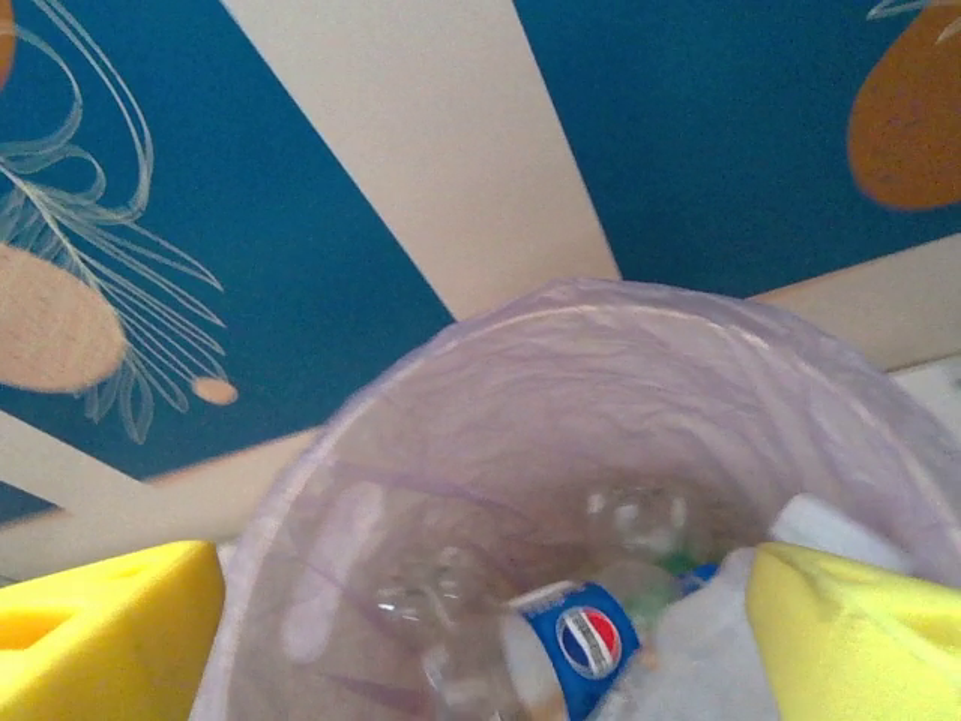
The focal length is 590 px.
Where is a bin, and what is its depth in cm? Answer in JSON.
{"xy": [592, 383], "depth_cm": 30.7}
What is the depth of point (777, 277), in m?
0.411
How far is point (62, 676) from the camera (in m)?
0.062
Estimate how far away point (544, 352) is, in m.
0.292
